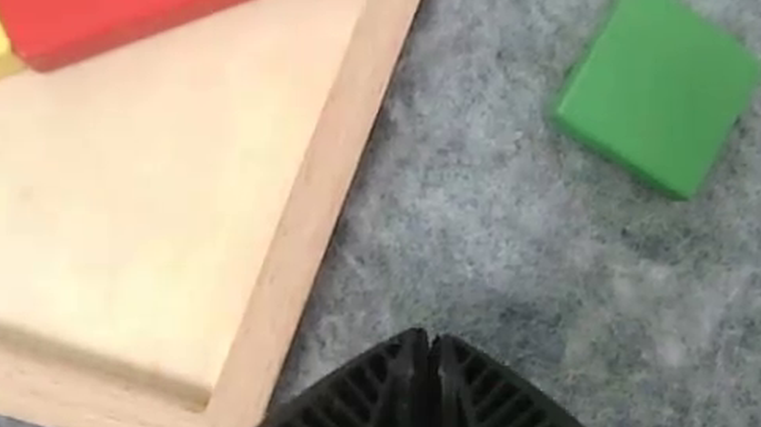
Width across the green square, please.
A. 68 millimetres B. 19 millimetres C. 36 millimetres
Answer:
C.
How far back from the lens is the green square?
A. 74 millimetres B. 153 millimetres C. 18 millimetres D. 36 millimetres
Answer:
B.
